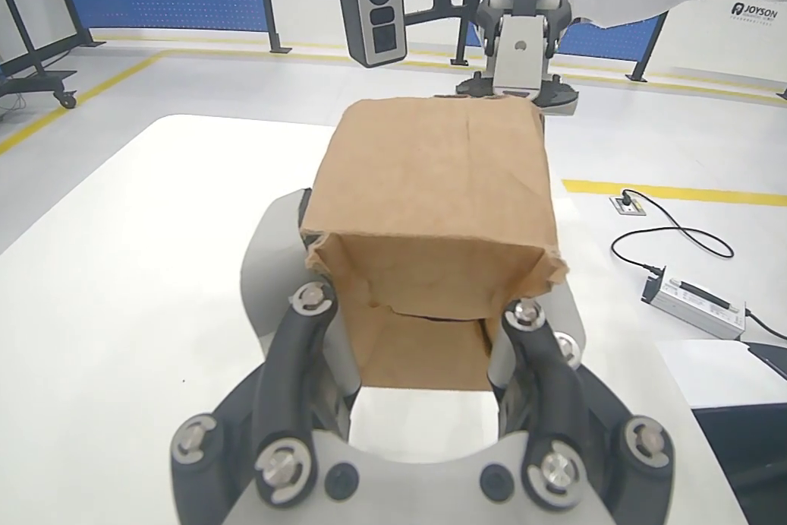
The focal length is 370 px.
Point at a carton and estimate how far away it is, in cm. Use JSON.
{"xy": [435, 182], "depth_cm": 10.7}
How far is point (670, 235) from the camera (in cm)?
140.8
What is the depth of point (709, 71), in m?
2.87
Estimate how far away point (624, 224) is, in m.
1.46
